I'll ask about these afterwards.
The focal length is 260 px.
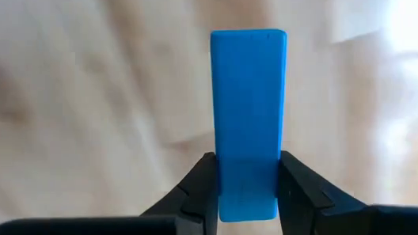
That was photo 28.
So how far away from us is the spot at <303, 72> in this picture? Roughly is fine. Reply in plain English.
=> Somewhere near 169 mm.
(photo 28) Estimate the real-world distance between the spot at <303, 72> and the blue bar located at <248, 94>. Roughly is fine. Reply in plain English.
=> ~103 mm
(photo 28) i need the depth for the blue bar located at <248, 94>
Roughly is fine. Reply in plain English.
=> I'd say 82 mm.
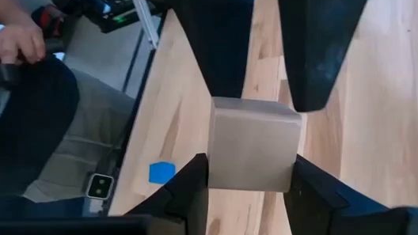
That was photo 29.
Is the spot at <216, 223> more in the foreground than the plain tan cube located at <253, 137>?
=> No.
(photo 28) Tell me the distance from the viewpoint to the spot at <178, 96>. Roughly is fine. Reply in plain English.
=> It's about 154 mm away.
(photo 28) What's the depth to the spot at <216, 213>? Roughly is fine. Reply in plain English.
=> About 84 mm.
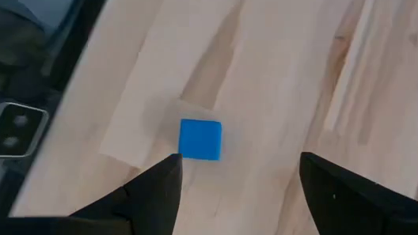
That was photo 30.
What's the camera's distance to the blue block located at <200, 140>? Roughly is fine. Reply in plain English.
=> I'd estimate 199 mm.
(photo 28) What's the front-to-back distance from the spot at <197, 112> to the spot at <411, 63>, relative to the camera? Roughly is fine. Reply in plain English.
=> That's about 27 mm.
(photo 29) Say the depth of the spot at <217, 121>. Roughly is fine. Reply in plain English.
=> Depth: 87 mm.
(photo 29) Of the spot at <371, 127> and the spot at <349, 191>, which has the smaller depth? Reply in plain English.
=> The spot at <349, 191>, it seems.
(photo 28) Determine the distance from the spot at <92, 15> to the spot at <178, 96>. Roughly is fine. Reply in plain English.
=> It's about 61 mm.
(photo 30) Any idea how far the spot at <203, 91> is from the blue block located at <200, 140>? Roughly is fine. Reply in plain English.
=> Close to 51 mm.
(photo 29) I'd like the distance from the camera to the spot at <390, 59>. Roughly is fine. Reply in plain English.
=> 288 mm from the camera.
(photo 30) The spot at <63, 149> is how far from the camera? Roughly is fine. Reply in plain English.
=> 234 mm or so.
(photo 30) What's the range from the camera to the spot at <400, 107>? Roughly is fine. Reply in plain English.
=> Roughly 214 mm from the viewpoint.
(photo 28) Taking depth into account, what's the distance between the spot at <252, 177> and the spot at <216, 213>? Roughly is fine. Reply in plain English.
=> 18 mm or so.
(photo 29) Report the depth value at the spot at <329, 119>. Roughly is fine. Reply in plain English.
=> Roughly 306 mm.
